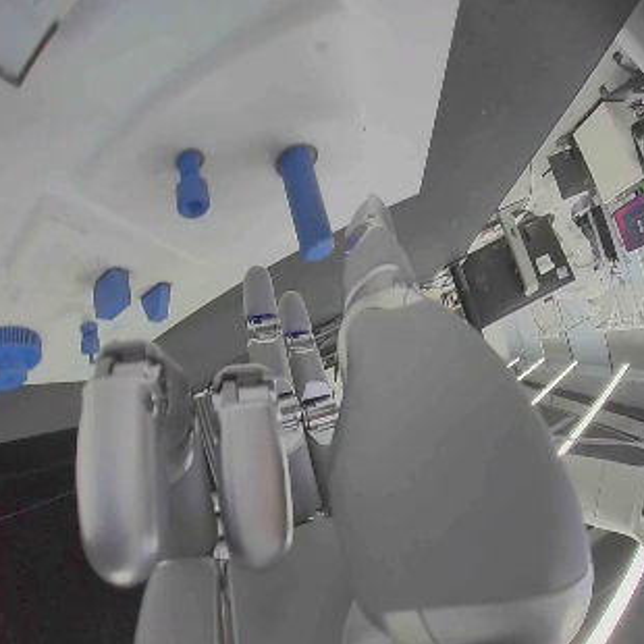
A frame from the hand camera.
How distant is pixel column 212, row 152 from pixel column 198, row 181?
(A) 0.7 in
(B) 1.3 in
(A) 0.7 in
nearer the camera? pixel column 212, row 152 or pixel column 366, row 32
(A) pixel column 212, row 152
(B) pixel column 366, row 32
(B) pixel column 366, row 32
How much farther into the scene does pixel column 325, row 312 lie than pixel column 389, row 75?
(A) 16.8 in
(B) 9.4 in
(A) 16.8 in
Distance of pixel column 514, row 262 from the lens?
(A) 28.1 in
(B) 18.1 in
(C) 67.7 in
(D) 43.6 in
(D) 43.6 in
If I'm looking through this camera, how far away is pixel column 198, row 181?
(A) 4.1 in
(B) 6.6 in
(A) 4.1 in
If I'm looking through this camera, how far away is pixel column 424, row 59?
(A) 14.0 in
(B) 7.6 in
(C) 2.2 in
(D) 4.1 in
(D) 4.1 in
